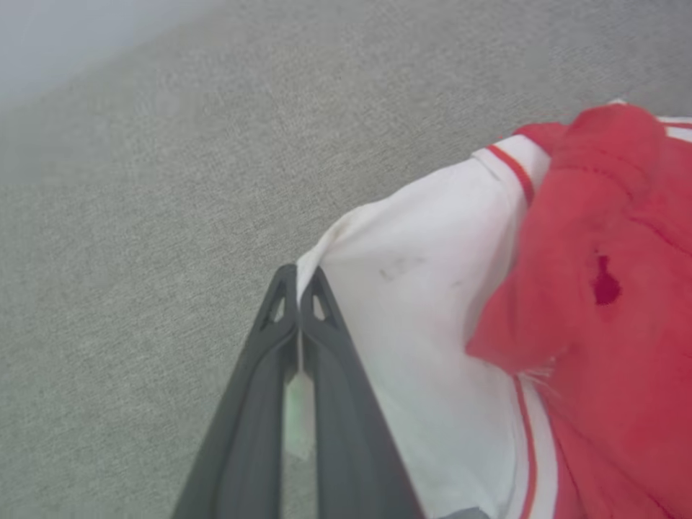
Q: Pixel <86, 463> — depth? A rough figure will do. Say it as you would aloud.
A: one hundred sixty-one millimetres
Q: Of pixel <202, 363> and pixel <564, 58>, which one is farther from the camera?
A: pixel <564, 58>
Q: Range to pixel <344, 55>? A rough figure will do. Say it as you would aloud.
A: two hundred seventeen millimetres
